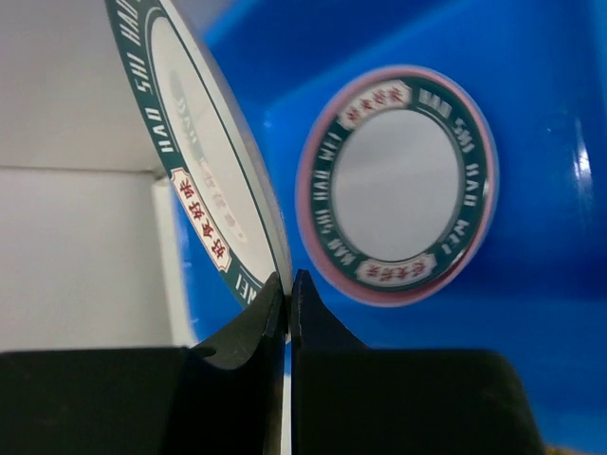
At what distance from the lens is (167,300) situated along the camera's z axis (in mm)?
763

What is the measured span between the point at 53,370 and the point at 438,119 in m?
0.292

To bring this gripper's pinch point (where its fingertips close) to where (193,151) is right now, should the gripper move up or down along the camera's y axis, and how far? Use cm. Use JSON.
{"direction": "up", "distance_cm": 5.8}

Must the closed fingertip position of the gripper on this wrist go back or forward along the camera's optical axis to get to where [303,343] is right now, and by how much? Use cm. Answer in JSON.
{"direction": "back", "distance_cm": 7.2}

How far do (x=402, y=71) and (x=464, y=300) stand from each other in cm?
18.9

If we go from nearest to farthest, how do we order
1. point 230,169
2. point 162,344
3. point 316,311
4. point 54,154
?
point 316,311 < point 230,169 < point 54,154 < point 162,344

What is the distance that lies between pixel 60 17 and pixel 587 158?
15.40 inches

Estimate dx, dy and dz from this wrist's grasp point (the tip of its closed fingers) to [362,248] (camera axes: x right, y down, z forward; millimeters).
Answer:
(57, -3, 189)

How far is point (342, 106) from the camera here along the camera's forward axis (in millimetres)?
345

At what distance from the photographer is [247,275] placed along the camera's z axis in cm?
19.1

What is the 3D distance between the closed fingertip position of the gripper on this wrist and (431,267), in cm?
16.5

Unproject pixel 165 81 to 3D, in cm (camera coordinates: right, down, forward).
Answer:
(-6.2, -6.6, 16.6)

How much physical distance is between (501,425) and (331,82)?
0.396 m

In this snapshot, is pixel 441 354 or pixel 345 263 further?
pixel 345 263

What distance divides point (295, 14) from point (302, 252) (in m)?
0.242

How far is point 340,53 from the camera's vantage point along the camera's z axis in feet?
1.173

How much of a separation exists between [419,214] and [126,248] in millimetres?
690

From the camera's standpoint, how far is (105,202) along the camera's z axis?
77.8 centimetres

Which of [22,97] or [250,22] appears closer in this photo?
[250,22]

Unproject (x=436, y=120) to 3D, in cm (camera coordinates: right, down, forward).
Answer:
(9.9, -8.3, 28.2)

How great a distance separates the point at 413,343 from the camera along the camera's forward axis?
12.79 inches

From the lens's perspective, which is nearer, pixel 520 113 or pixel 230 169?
pixel 230 169

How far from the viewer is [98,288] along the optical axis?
748 millimetres

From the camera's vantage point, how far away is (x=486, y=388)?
31 millimetres

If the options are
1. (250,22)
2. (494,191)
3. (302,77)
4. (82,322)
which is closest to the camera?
(494,191)

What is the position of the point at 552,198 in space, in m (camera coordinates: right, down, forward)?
(0.168, -0.021, 0.251)

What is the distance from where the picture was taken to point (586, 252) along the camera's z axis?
0.784 ft
